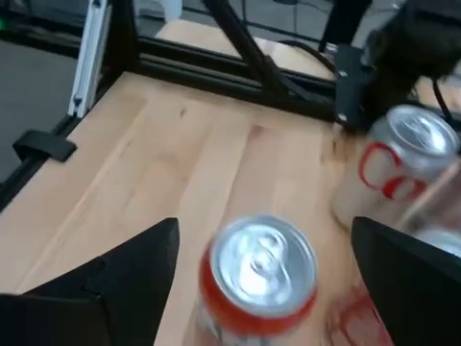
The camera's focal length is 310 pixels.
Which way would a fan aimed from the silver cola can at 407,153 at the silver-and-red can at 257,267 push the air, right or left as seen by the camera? Left
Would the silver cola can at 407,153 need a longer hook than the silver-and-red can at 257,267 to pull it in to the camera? Yes
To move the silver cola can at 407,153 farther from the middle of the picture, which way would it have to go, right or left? Right
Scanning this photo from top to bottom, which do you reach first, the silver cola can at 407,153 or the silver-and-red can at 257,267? The silver cola can
